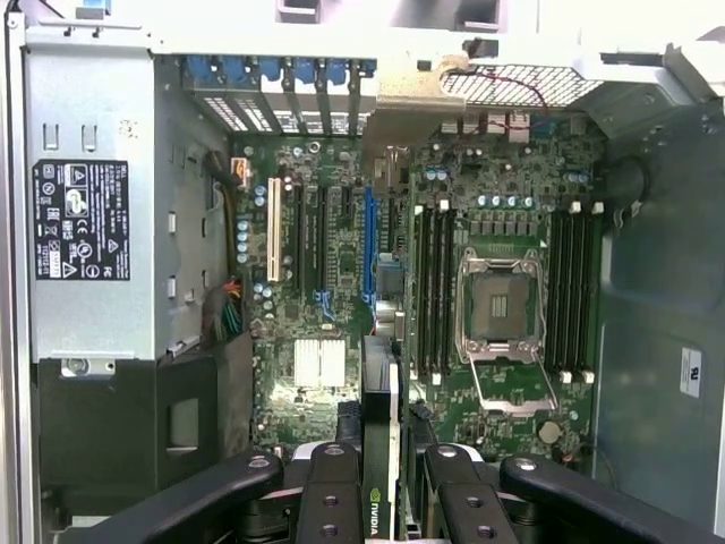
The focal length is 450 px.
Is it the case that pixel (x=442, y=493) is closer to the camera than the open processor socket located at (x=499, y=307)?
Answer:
Yes
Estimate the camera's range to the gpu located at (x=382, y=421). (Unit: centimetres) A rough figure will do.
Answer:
13 cm
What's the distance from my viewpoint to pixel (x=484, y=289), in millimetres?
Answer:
391 mm
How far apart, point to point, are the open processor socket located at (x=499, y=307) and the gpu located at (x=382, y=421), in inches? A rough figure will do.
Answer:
11 in
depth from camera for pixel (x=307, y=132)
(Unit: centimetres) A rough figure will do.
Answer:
37 cm
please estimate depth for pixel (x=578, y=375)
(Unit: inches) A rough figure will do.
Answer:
15 in
